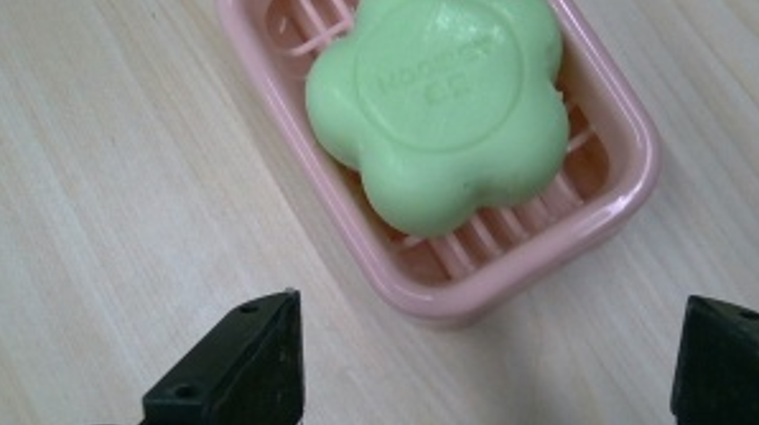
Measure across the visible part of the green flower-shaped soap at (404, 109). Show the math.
Actual size: about 6.1 cm
Edges: (306, 109), (566, 109)
Apparent size = 566 - 306 = 260 px
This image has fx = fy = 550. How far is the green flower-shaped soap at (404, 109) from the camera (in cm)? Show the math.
Distance = focal length * actual size / apparent size = 550 * 6.1 / 260 = 12.9 cm
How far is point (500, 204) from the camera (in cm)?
13.6
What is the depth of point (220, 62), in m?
0.183
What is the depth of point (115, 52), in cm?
18.6
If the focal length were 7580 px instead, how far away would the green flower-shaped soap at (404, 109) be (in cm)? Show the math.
Distance = focal length * actual size / apparent size = 7580 * 6.1 / 260 = 177.8 cm
